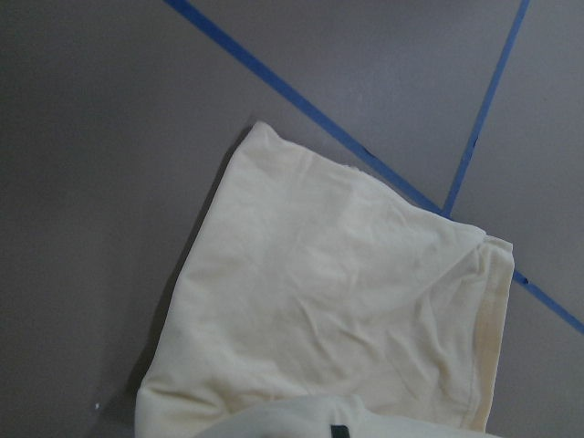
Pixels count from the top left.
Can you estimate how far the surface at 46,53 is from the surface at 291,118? 15.9 cm
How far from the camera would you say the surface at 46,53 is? 24.2 cm
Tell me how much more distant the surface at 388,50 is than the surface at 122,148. 9.6 cm
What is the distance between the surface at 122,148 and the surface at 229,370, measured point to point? 15.2 cm
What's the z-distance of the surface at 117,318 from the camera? 25.3 cm
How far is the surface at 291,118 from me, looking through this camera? 31.3 cm
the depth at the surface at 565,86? 46.6 cm
